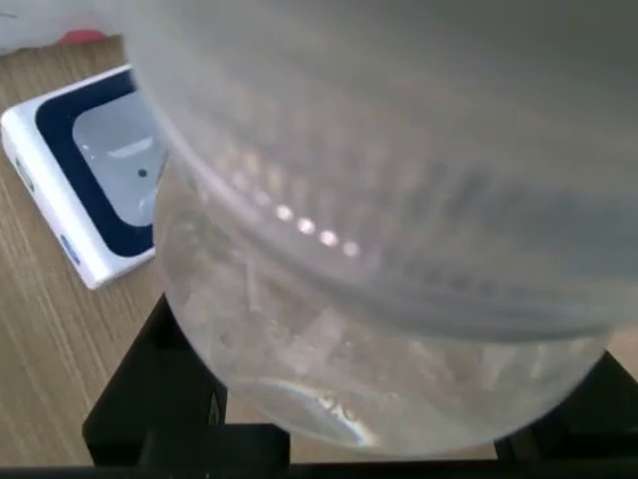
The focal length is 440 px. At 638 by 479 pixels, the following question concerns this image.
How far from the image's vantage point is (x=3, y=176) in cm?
24.0

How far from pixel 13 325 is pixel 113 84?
0.471 feet

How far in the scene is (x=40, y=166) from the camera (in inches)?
8.03

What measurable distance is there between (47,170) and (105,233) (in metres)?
0.040

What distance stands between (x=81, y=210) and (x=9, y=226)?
2.58 inches

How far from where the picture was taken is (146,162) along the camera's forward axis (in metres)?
0.225

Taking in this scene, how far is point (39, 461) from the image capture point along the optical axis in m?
0.232

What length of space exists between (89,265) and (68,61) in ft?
0.453

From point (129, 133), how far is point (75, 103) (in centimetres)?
2.9

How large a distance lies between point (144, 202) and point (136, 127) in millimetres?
40

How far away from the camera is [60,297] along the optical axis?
0.813 ft

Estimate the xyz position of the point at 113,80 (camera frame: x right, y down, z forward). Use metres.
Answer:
(-0.106, -0.082, 0.220)

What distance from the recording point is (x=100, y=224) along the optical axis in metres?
0.213

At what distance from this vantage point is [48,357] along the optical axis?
0.793 ft

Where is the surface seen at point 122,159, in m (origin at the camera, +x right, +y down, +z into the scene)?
(-0.100, -0.041, 0.219)

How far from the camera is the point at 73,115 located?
21.2cm

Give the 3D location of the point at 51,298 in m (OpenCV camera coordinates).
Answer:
(-0.155, 0.034, 0.246)

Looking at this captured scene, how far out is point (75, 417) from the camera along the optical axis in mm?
245
